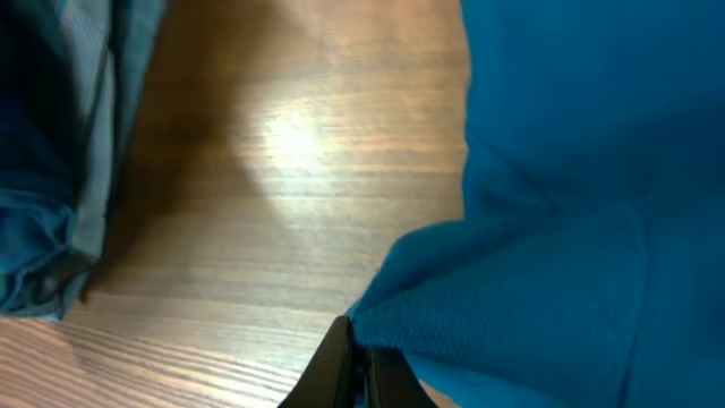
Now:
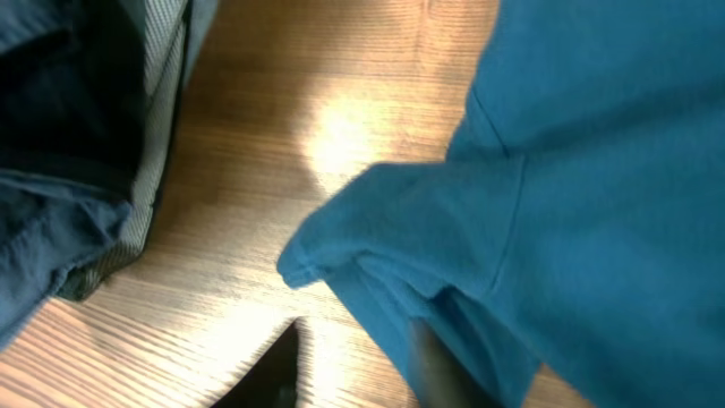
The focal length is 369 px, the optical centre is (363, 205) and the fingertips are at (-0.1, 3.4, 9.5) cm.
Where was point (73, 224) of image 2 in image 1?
[25, 232]
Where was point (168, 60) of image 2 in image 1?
[101, 84]
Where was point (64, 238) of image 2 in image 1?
[15, 244]
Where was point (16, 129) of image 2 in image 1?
out of view
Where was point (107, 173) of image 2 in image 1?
[42, 181]
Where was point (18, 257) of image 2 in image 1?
out of view
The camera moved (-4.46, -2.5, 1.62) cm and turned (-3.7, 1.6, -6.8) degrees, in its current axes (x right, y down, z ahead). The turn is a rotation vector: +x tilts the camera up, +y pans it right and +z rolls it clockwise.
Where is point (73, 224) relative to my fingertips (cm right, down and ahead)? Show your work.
Match in image 1: (25, 232)
Lens distortion: small
Without the rotation = (25, 232) rotated by (3.7, -1.6, 6.8) degrees = (6, 167)
Shift in x = 6 - 73 = -67 px
Pixels from centre = 6 - 363 = -357 px
Depth = (focal length * move right - pixels from centre * move ahead) / shift = (369 * (-4.46) - (-357) * 1.62) / (-67) = (-1645.74 - (-578.34)) / (-67) = -1067.4 / (-67) = 15.9 cm
Right of the camera ~ -12.7 cm
Down from the camera ~ 0.9 cm
From the fingertips = (right, down, depth) - fingertips = (-12.7, 0.9, 15.9) - (-0.1, 3.4, 9.5) = (-12.6, -2.5, 6.4) cm
Between the fingers? no
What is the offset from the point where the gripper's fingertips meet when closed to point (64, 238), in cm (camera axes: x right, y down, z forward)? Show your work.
Match in image 1: (15, 244)
Lens distortion: small
Without the rotation = (15, 244) rotated by (3.7, -1.6, 6.8) degrees = (-5, 178)
Shift in x = -5 - 64 = -69 px
Pixels from centre = -5 - 363 = -368 px
Depth = (focal length * move right - pixels from centre * move ahead) / shift = (369 * (-4.46) - (-368) * 1.62) / (-69) = (-1645.74 - (-596.16)) / (-69) = -1049.58 / (-69) = 15.2 cm
Right of the camera ~ -12.5 cm
Down from the camera ~ 1.4 cm
From the fingertips = (right, down, depth) - fingertips = (-12.5, 1.4, 15.2) - (-0.1, 3.4, 9.5) = (-12.4, -2.0, 5.7) cm
Between the fingers? no
